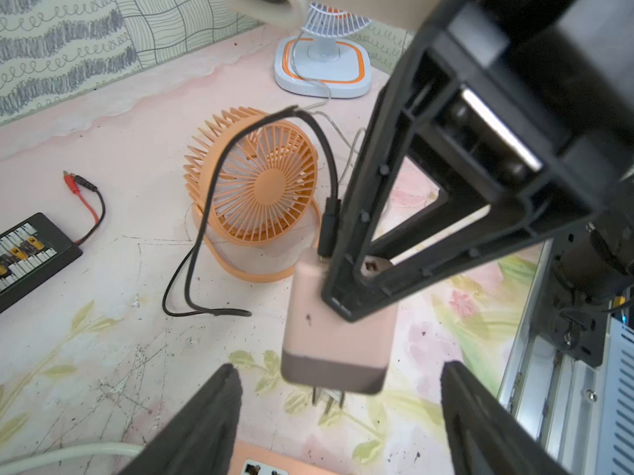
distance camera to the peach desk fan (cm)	28.7
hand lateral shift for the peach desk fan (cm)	left 7.2
